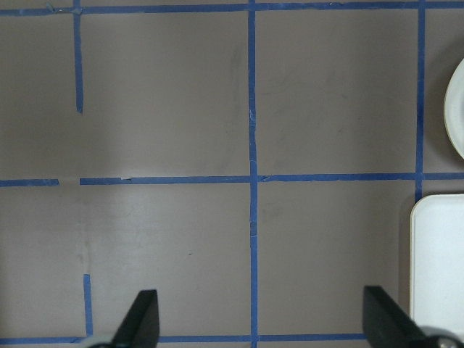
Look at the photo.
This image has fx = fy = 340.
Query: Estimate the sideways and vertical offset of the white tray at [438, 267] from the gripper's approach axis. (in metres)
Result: 0.285 metres right / 0.115 metres down
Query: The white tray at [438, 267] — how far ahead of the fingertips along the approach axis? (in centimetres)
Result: 31.9 centimetres
